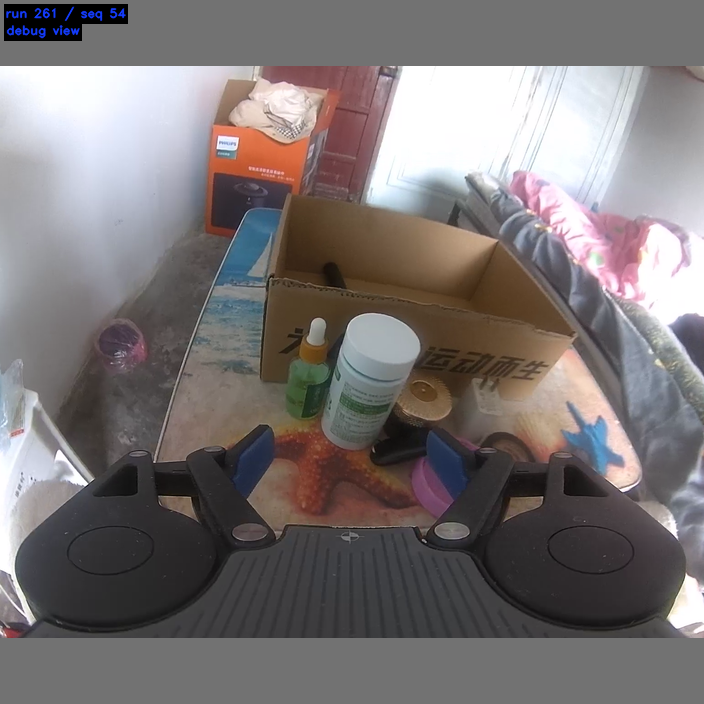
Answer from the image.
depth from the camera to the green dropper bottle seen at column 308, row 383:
24.9 centimetres
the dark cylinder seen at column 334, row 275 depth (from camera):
42.5 centimetres
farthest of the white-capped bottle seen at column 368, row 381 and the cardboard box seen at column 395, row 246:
the cardboard box
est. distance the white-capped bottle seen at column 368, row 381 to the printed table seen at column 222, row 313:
21.3 centimetres
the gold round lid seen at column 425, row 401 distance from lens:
26.8 centimetres
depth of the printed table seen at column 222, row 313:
35.1 centimetres
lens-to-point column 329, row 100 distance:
110.6 centimetres
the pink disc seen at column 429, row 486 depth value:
23.3 centimetres
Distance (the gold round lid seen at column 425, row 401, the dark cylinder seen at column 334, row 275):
22.4 centimetres
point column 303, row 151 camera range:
110.6 centimetres
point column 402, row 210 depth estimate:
201.2 centimetres
